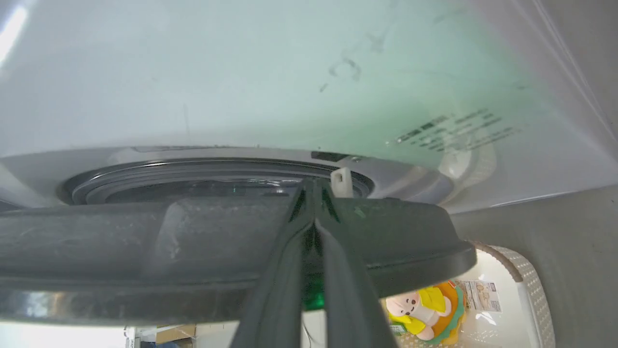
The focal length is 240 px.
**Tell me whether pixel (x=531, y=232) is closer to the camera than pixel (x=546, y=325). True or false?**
false

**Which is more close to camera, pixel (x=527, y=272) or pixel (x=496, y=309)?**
pixel (x=527, y=272)

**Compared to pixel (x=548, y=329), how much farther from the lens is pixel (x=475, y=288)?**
15.1 centimeters more distance.

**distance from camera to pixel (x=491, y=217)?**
Roughly 45.6 centimeters.

